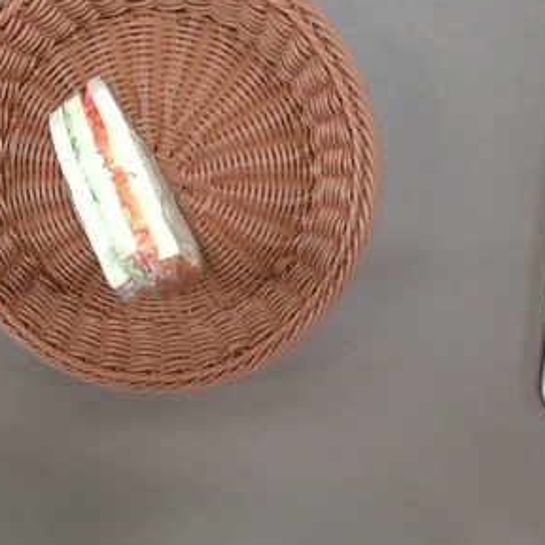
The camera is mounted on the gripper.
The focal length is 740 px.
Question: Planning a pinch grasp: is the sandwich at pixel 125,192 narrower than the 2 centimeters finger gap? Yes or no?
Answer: No.

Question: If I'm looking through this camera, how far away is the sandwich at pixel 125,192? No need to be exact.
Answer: Around 44 centimeters.

